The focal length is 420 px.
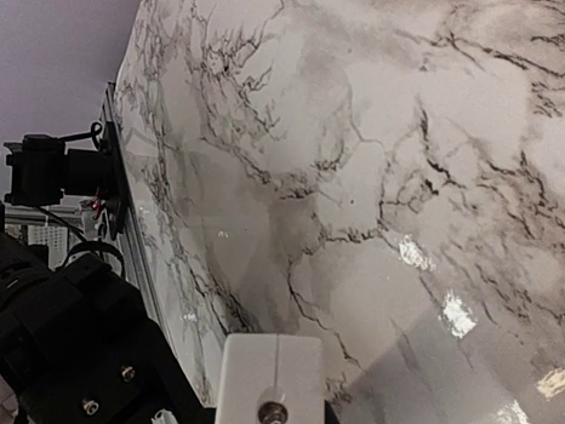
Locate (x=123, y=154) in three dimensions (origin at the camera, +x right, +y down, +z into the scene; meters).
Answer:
(-0.200, -0.073, 0.497)

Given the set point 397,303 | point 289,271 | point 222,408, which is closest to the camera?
point 222,408

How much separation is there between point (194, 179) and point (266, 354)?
23.0 cm

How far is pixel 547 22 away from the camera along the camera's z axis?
9.4 centimetres

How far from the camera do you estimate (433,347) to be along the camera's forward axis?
0.124 meters

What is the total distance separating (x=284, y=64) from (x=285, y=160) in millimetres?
51

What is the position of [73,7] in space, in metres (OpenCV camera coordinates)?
(-0.317, -0.316, 0.534)

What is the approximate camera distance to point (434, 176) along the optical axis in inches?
5.07

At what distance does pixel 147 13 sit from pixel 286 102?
0.374 m

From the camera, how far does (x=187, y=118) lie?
313mm

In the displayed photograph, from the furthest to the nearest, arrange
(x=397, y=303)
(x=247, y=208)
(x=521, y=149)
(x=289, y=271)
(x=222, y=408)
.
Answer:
(x=247, y=208), (x=289, y=271), (x=397, y=303), (x=521, y=149), (x=222, y=408)

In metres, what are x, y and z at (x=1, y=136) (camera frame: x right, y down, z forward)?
(-0.509, -0.139, 0.633)

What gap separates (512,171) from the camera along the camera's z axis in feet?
0.347

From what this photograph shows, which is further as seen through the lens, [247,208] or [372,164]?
[247,208]

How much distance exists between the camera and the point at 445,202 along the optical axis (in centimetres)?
12.5

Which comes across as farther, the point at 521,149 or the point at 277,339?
the point at 521,149

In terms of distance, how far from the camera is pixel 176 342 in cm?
30.8

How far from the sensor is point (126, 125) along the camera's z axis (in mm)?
492

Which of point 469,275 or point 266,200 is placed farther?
point 266,200

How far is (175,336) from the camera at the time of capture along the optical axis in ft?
1.023

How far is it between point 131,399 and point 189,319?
139mm

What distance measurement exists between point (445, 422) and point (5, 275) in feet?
0.669

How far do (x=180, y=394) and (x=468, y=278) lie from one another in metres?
0.111
